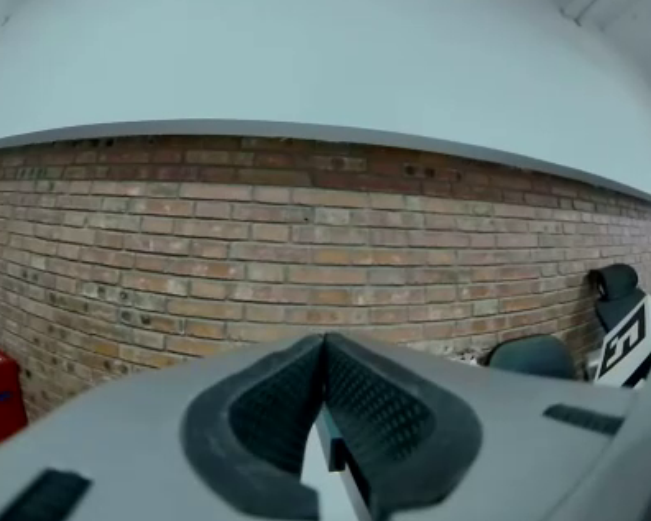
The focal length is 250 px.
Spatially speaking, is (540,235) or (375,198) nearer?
(375,198)

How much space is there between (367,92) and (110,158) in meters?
0.883

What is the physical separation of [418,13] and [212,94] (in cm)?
82.8

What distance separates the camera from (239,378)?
0.251 ft

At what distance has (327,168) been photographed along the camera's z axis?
28.58 inches

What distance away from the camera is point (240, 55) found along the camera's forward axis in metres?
0.551

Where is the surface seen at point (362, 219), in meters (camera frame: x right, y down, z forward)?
(0.112, -0.122, 0.736)

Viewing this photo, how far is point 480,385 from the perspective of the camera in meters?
0.070

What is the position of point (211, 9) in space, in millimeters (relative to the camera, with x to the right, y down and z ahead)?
(-399, -844, 533)

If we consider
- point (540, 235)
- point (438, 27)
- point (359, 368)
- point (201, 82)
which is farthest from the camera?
point (540, 235)

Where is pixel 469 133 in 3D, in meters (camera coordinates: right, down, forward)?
(0.448, -0.373, 0.634)

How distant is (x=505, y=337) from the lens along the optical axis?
2.580ft

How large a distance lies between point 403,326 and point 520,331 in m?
0.491

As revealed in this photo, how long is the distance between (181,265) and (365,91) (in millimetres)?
741

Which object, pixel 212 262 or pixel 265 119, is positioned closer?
pixel 265 119

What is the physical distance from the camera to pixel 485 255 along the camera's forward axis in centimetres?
78.3

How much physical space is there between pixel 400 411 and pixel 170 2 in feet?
4.018

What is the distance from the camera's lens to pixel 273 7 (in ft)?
1.835

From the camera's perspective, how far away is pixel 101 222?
0.641 meters

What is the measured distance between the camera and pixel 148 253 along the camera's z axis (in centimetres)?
66.2

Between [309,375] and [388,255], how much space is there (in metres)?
0.670

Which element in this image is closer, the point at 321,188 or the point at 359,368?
the point at 359,368

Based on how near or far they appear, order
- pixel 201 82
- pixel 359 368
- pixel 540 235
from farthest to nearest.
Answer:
pixel 540 235 > pixel 201 82 > pixel 359 368
